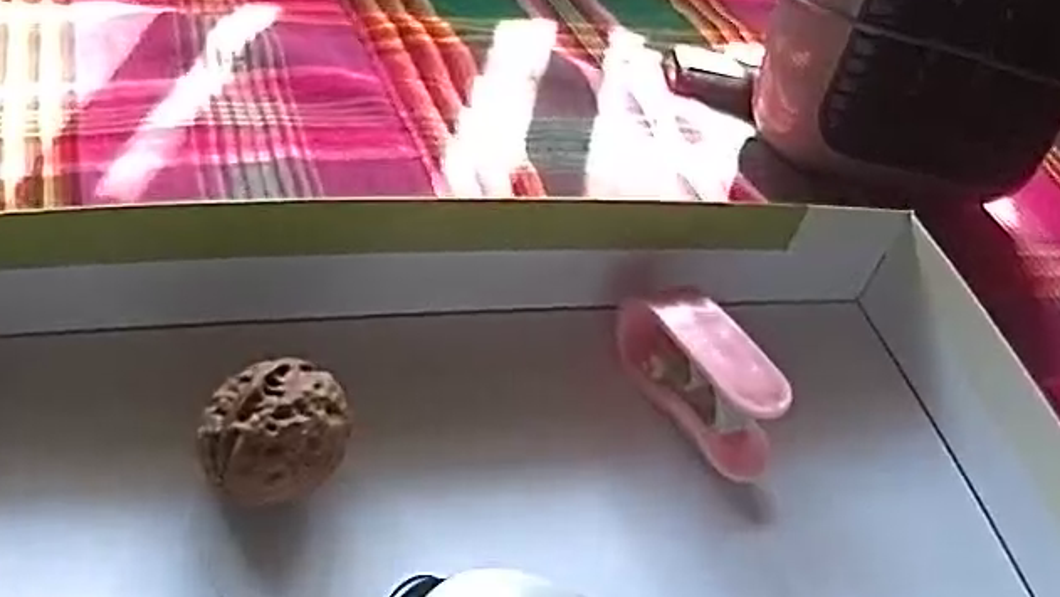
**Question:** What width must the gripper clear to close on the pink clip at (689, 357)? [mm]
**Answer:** Roughly 26 millimeters.

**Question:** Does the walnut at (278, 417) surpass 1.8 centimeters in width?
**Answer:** Yes.

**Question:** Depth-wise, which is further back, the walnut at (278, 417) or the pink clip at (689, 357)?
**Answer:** The pink clip.

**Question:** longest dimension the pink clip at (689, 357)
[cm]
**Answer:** Roughly 4.6 centimeters.

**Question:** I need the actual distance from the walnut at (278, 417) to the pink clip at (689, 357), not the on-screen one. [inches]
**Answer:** Roughly 3.6 inches.

